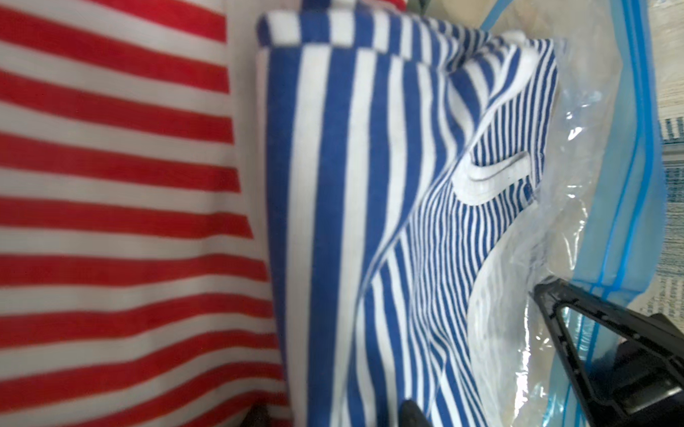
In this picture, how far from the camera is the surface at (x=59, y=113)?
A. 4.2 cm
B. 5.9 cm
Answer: B. 5.9 cm
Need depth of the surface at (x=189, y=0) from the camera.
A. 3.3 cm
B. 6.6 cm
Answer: B. 6.6 cm
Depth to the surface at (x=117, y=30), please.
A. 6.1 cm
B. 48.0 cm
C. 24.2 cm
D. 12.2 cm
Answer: A. 6.1 cm
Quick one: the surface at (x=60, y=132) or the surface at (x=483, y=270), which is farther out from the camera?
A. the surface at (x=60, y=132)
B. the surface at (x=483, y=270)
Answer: B. the surface at (x=483, y=270)
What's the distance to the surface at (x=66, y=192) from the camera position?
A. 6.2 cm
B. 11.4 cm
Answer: A. 6.2 cm
